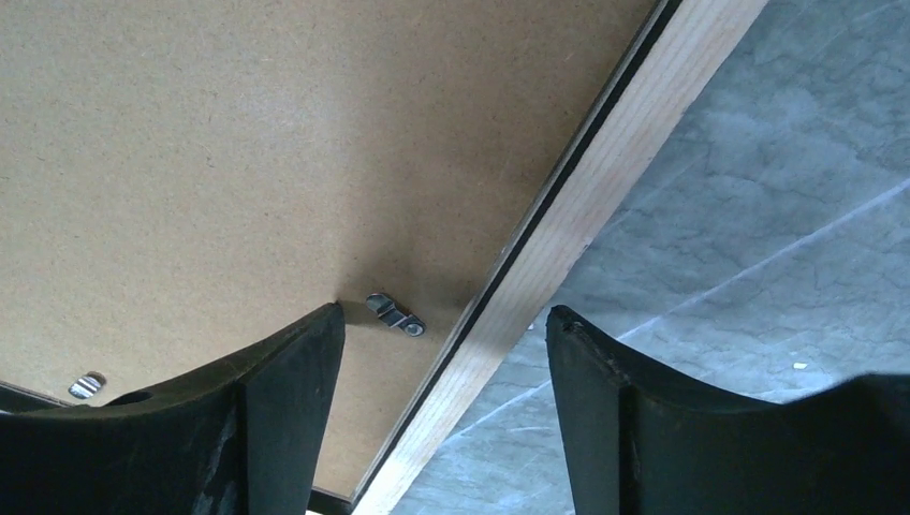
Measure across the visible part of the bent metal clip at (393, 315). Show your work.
Physical size ≈ 2.2 cm
Edges: (368, 297), (420, 334)
Size in pixels = √((420 − 368)² + (334 − 297)²) = 64 px
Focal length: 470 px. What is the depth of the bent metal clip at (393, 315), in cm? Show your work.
Depth = focal length × physical size ÷ size in pixels = 470 × 2.2 ÷ 64 = 16.2 cm
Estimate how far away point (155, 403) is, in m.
0.07
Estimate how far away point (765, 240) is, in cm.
13.7
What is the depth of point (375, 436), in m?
0.20
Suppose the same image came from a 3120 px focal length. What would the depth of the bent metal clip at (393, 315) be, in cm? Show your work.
Depth = focal length × physical size ÷ size in pixels = 3120 × 2.2 ÷ 64 = 107.3 cm
